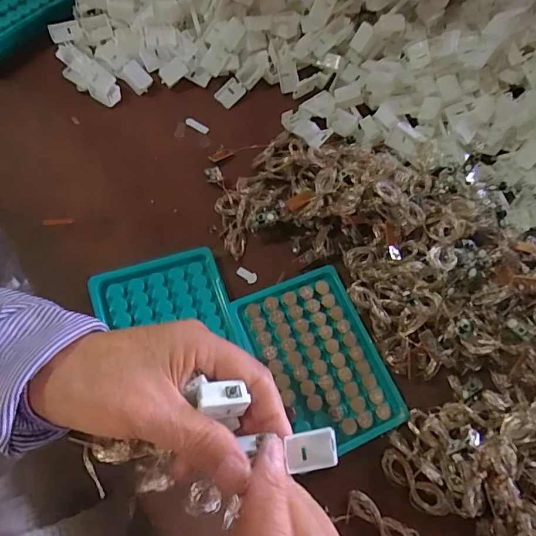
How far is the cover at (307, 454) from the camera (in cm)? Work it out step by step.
Opposite edges: (285, 457), (336, 445)
True span ~ 2.8 cm
Span in pixels = sqrt((336 - 285)**2 + (457 - 445)**2) = 52 px
Focal length ~ 420 px
Depth = focal length * true span / span in pixels = 420 * 2.8 / 52 = 22.6 cm
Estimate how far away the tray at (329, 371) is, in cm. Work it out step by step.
Opposite edges: (278, 283), (363, 445)
True span ~ 14.0 cm
Span in pixels = sqrt((363 - 278)**2 + (445 - 283)**2) = 183 px
Depth = focal length * true span / span in pixels = 420 * 14.0 / 183 = 32.1 cm
